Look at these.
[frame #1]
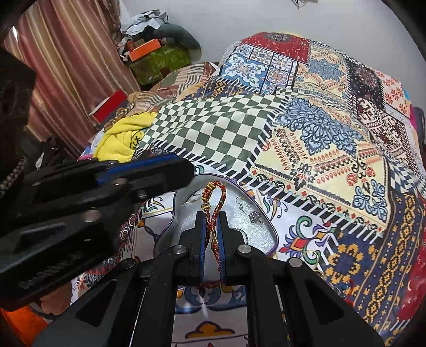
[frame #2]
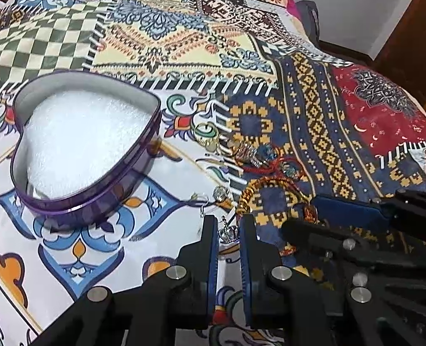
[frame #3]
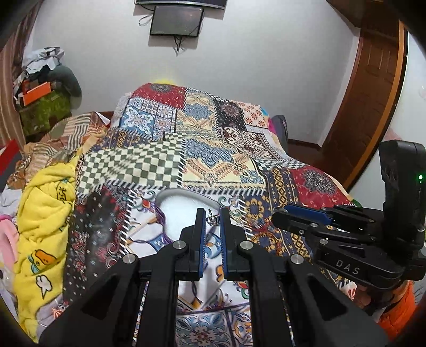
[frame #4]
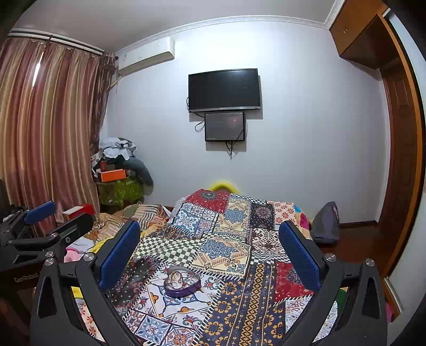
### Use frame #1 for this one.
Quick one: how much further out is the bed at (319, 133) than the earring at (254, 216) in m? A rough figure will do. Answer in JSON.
{"value_m": 0.02}

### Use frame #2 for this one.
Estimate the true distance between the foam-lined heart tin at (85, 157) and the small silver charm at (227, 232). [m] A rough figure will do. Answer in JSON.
{"value_m": 0.09}

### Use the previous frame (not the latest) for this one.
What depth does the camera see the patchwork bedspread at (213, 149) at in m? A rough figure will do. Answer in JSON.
{"value_m": 0.38}

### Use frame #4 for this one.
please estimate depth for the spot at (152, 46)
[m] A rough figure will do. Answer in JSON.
{"value_m": 1.46}

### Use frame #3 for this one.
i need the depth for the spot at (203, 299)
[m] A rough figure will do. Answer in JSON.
{"value_m": 0.15}

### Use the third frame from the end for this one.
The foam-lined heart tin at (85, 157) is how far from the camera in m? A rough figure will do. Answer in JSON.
{"value_m": 0.13}

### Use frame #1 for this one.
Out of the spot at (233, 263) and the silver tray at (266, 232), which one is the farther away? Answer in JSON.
{"value": "silver tray at (266, 232)"}

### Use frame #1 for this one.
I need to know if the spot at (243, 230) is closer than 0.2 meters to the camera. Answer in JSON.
{"value": true}

